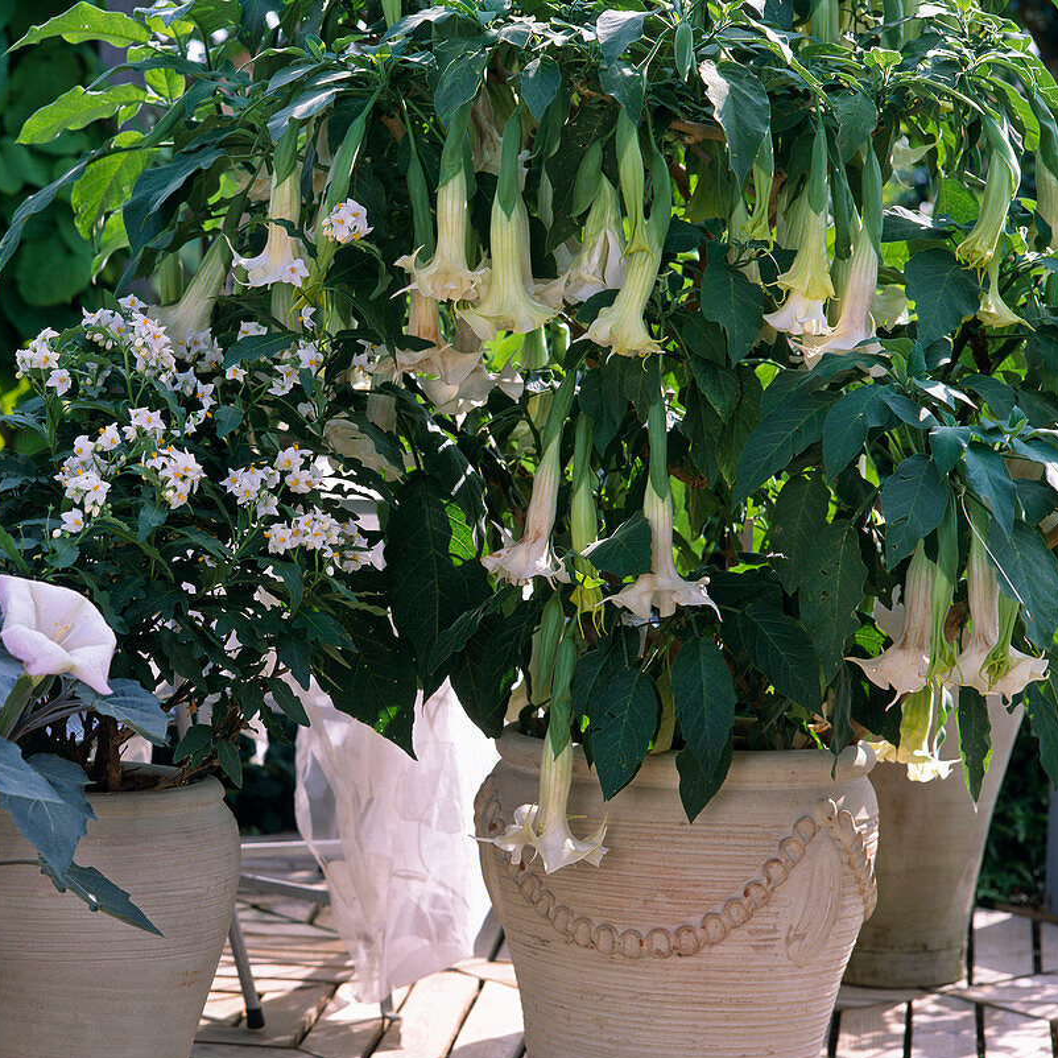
the large terracotta pot located at (685, 950) distance from lens: 2.61 m
the pot rim located at (743, 760) depth (from camera): 2.62 m
camera-to-hanging trumpet bloom located at (639, 251) distance: 2.35 m
